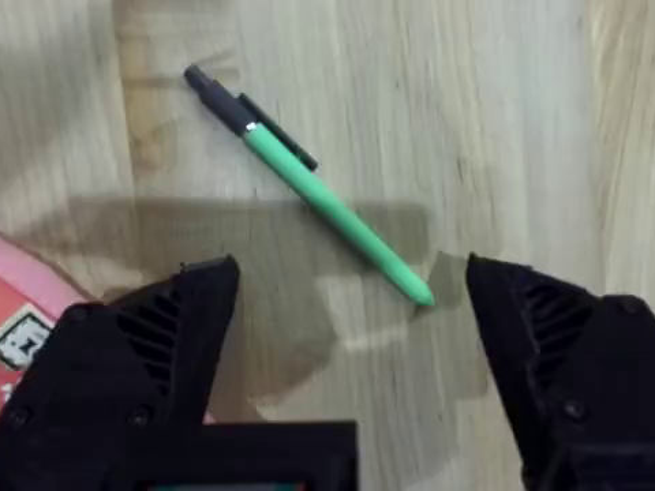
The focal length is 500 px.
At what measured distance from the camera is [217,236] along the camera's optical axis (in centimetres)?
21.0

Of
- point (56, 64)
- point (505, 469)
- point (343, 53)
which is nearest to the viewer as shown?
point (56, 64)

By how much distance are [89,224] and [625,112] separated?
10.55 inches

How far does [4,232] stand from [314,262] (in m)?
0.119

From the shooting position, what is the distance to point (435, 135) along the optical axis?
23.3 cm

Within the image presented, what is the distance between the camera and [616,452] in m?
0.098

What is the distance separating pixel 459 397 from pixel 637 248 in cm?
13.1

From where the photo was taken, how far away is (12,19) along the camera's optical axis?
0.614 feet

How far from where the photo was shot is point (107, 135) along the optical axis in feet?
0.648

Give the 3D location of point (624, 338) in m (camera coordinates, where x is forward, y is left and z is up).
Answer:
(0.125, -0.076, -0.024)

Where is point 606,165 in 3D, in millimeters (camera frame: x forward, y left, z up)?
(259, -149, 43)

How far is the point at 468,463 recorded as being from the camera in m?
0.247

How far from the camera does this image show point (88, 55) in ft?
0.637

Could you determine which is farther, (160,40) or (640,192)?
(640,192)

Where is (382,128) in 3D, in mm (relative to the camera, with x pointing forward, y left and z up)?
(226, -25, 53)

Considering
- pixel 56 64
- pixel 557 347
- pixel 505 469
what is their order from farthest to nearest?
pixel 505 469 > pixel 56 64 > pixel 557 347

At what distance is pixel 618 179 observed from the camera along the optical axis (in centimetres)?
26.2

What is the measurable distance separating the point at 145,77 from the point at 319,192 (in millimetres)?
83

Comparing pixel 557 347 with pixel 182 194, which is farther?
pixel 182 194

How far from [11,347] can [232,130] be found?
0.355 feet

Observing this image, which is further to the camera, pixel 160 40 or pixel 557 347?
pixel 160 40

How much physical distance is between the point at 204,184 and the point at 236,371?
0.263 feet

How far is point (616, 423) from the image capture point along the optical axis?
10.3 cm
